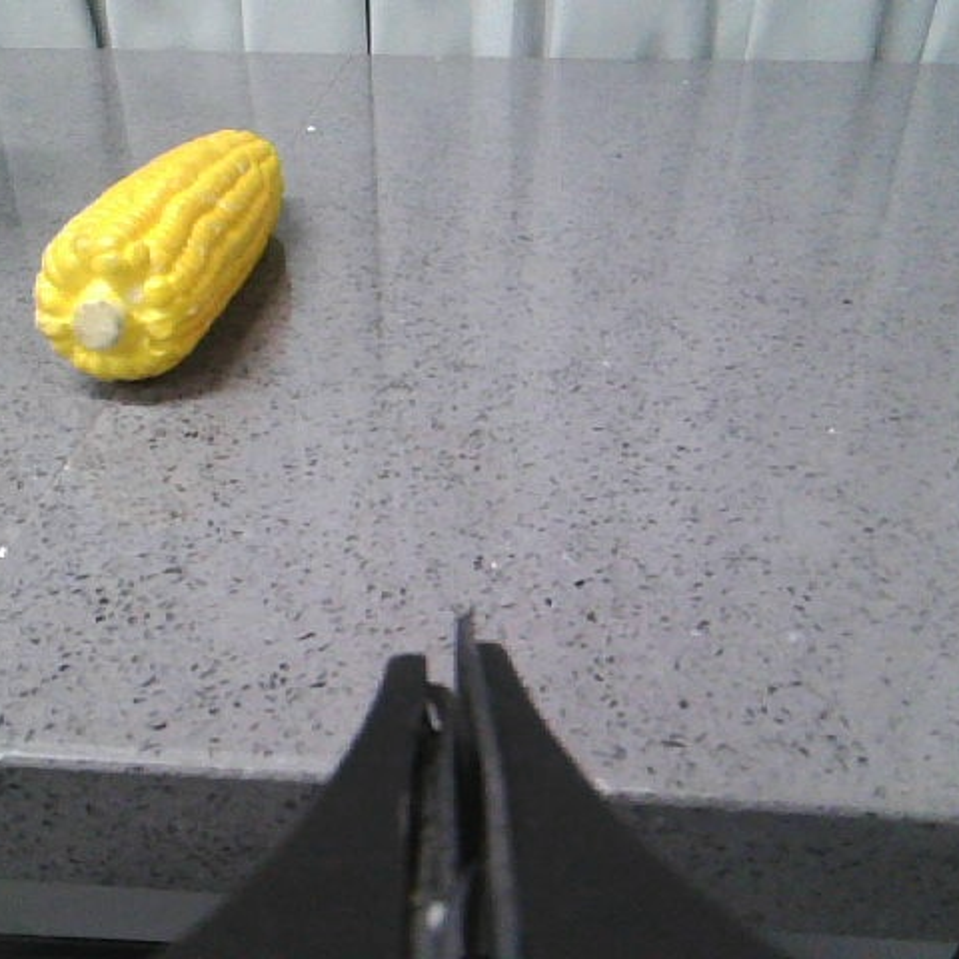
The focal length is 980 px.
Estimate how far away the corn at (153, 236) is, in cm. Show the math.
Real span ≈ 5.0 cm
Opposite edges: (107, 190), (225, 308)
Apparent span = √((225 - 107)² + (308 - 190)²) = 167 px
Distance from the camera = focal length × real span / apparent span = 980 × 5.0 / 167 = 29.3 cm
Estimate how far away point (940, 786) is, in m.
0.18
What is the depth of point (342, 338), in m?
0.33
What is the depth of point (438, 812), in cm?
9.3
